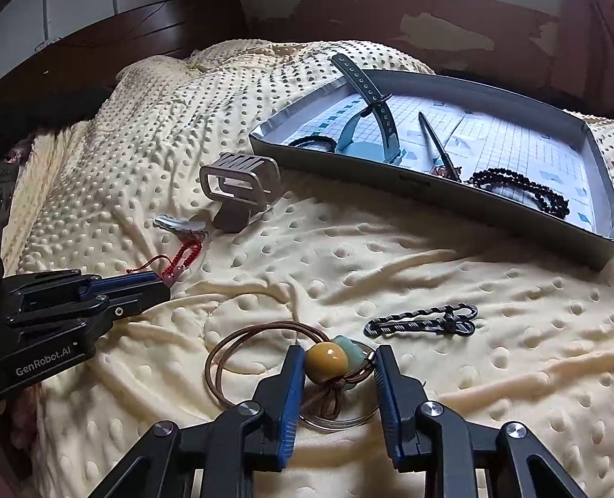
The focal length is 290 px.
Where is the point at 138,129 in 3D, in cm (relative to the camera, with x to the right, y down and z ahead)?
(-25.9, -18.8, 35.7)

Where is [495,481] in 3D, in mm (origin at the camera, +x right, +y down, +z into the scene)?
(50, 62, 45)

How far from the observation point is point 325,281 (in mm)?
164

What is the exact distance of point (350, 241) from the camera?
18.3 centimetres

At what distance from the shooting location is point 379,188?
219 mm

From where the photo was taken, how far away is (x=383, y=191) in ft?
0.71

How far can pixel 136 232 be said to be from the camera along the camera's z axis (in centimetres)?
20.7

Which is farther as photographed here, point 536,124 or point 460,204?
point 536,124

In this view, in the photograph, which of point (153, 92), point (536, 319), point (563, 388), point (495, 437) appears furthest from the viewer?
point (153, 92)

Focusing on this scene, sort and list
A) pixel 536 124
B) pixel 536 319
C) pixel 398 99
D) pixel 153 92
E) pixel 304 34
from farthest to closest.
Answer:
pixel 304 34 > pixel 153 92 > pixel 398 99 > pixel 536 124 > pixel 536 319

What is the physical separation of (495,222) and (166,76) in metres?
0.82

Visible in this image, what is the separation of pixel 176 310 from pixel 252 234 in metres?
0.08

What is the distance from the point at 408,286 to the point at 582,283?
12.1 centimetres

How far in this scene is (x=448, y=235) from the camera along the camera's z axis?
178mm

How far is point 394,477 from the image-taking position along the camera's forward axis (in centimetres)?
7.6

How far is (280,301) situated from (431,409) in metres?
0.10

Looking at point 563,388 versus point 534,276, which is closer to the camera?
point 563,388

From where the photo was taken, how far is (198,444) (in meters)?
0.06

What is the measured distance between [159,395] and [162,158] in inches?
10.18

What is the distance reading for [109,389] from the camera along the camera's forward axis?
4.44 inches

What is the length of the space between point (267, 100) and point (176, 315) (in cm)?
34.3

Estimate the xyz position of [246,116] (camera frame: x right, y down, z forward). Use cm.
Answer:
(-8.2, -17.6, 34.8)

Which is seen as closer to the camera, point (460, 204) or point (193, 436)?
point (193, 436)
